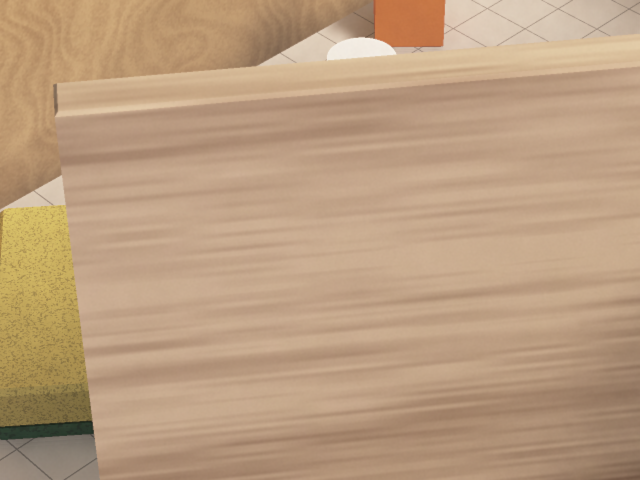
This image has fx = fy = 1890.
Estimate how far from the lens the surface at (x=335, y=257) is. (Unit: cm) Return JSON.

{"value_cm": 51.9}

Guess how far the surface at (x=337, y=85) is from the lens. (Unit: cm) Return JSON.

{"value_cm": 48.3}

Camera distance of the surface at (x=454, y=340) (cm)? Return JSON.

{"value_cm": 54.6}

Work out how far the surface at (x=37, y=303) is from the camera's viewpoint. (Unit: cm) Return JSON.

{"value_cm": 69.5}

Depth to the surface at (x=334, y=138), please. (Unit: cm) Return JSON.

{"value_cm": 49.2}

How far from the camera would you say the surface at (x=411, y=234) is (cm)? Return JSON.

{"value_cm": 51.7}

what depth is the surface at (x=552, y=451) at
(Unit: cm) Return JSON.

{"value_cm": 58.3}

